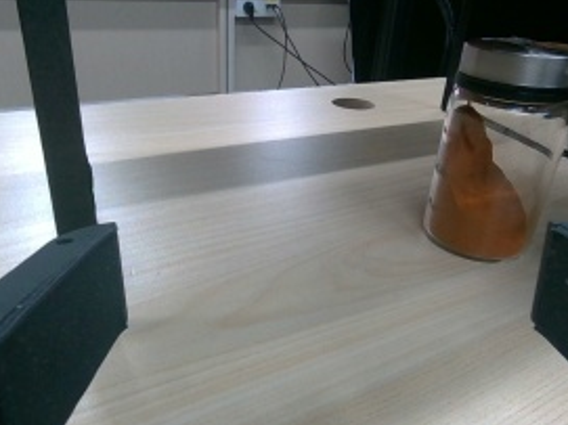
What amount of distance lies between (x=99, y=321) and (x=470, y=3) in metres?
0.519

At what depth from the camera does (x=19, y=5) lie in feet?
0.421

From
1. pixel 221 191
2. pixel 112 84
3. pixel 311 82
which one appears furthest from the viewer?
pixel 311 82

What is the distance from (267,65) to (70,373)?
160.9 cm

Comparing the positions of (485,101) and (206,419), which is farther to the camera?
(485,101)

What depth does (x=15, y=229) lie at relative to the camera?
251mm

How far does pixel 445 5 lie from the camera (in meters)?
1.250

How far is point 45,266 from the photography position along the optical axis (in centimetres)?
7.5

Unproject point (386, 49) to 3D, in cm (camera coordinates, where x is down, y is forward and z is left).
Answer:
(-49.9, 137.4, -31.3)

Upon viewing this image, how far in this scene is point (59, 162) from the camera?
0.494 feet

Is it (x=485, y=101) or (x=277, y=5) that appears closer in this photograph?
(x=485, y=101)

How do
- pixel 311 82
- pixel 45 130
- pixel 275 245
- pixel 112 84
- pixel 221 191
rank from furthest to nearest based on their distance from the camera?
pixel 311 82
pixel 112 84
pixel 221 191
pixel 275 245
pixel 45 130

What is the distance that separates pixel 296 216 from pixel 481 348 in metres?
0.127

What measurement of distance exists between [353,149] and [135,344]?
0.251 m

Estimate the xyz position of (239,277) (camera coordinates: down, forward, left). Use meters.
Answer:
(0.031, 0.220, 0.021)

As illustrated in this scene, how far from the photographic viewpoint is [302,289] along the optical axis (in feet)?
0.703

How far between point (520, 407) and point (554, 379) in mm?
23

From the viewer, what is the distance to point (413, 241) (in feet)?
0.839

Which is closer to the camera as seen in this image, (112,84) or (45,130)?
(45,130)

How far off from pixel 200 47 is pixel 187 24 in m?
0.079

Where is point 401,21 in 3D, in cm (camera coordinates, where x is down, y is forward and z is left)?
(-56.5, 133.1, -34.8)

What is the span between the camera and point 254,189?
30.3 centimetres

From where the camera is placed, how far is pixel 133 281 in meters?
0.215
